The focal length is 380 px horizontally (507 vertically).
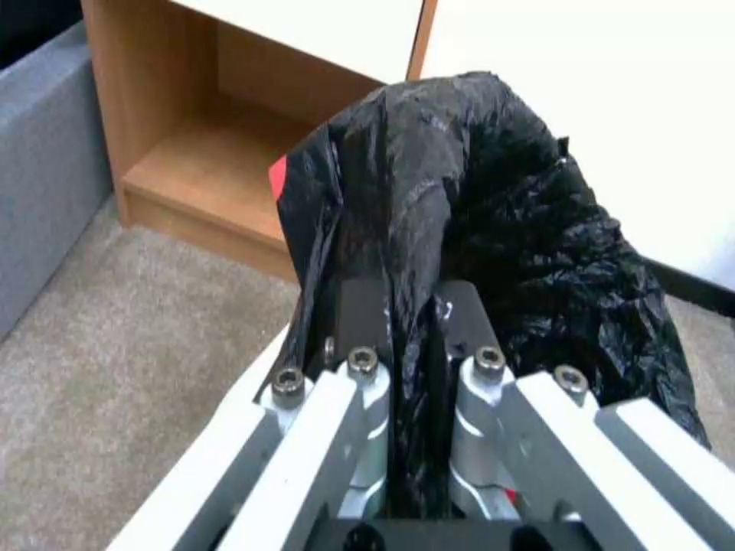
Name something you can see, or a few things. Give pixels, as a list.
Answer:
- crinkly black bag [491, 200]

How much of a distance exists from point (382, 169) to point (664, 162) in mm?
829

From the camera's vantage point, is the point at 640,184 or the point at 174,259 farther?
the point at 640,184

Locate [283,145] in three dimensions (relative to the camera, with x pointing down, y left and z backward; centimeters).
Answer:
(-17.9, 15.4, -70.2)

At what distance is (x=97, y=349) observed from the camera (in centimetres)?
45.8

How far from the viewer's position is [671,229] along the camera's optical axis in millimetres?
787

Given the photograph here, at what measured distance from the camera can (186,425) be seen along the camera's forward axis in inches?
17.01

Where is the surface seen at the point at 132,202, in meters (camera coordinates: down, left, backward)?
(-0.081, 0.356, -0.569)

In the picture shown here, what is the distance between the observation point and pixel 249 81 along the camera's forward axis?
2.499 feet

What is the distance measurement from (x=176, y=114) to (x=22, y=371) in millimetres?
368

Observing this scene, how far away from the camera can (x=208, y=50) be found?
2.311 feet

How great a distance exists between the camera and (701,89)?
25.60 inches

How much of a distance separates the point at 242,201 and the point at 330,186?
46.7 centimetres

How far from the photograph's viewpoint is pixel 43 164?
1.461 feet

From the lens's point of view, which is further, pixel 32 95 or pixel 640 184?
pixel 640 184

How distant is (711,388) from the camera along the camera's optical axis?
2.313ft

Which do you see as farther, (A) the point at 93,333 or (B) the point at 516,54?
(B) the point at 516,54

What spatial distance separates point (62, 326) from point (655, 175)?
3.310ft
